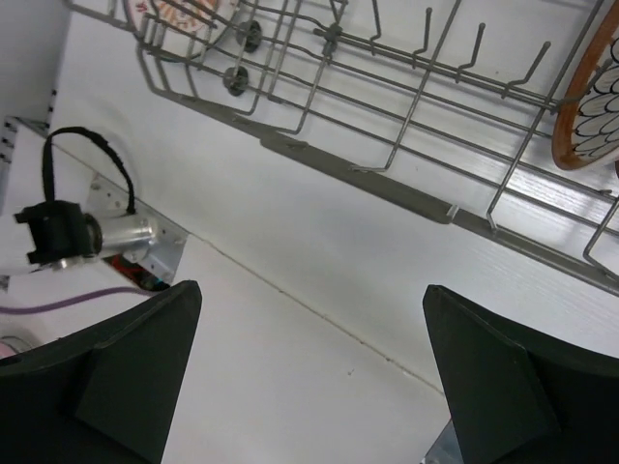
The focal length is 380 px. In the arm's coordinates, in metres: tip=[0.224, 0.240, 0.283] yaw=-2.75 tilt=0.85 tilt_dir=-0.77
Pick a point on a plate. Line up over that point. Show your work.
Plate: at (585, 137)
Spot straight below the gripper: (420, 232)
Gap right in the picture ~ 0.133 m
Gap up in the picture ~ 0.083 m
Picture right, in the arm's axes = (cos(yaw), sin(yaw)) = (cos(-2.75), sin(-2.75)) = (-0.924, -0.382)
Picture up, in the arm's axes = (-sin(yaw), cos(yaw)) = (0.382, -0.924)
Move = gap right * picture right + gap up * picture up = 0.133 * (-0.924, -0.382) + 0.083 * (0.382, -0.924) = (-0.091, -0.127) m
Goal = tip + move = (0.224, 0.240) + (-0.091, -0.127) = (0.133, 0.113) m
Length of the move = sqrt((-0.091)**2 + (-0.127)**2) = 0.156 m
Lined up before the move (within 0.02 m)? 0.156 >= 0.02, so no
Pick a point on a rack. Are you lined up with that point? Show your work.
Rack: at (518, 184)
Spot straight below the gripper: (420, 232)
Gap right in the picture ~ 0.095 m
Gap up in the picture ~ 0.052 m
Picture right, in the arm's axes = (cos(yaw), sin(yaw)) = (cos(-2.75), sin(-2.75)) = (-0.924, -0.382)
Picture up, in the arm's axes = (-sin(yaw), cos(yaw)) = (0.382, -0.924)
Move = gap right * picture right + gap up * picture up = 0.095 * (-0.924, -0.382) + 0.052 * (0.382, -0.924) = (-0.068, -0.084) m
Goal = tip + move = (0.224, 0.240) + (-0.068, -0.084) = (0.156, 0.156) m
Length of the move = sqrt((-0.068)**2 + (-0.084)**2) = 0.108 m
Lined up (within 0.02 m)? 0.108 >= 0.02, so no
